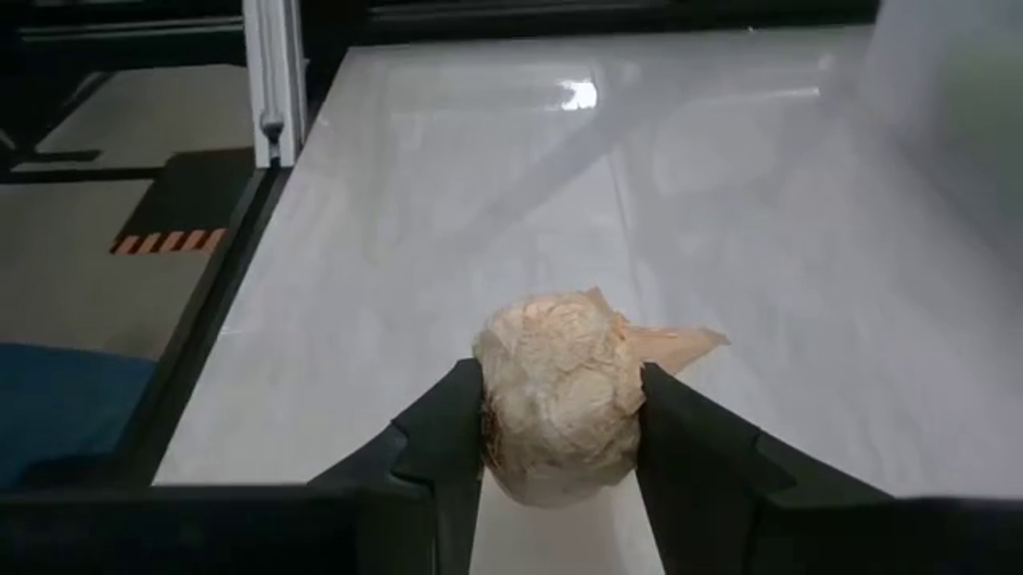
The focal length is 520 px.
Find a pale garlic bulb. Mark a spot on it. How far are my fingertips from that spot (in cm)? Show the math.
Where the fingertips would meet: at (565, 379), depth ≈ 10.9 cm
Pale garlic bulb: at (558, 419), depth ≈ 8.8 cm
Forward = object depth - fingertip depth = 8.8 - 10.9 = -2.1 cm
Right of the fingertips ≈ -0.3 cm
Down from the fingertips ≈ 0.3 cm
Total distance = √(forward² + right² + down²) = √((-2.1)² + (-0.3)² + 0.3²) = 2.1 cm
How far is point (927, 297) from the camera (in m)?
0.168
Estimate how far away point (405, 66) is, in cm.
28.6
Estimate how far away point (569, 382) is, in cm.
9.1
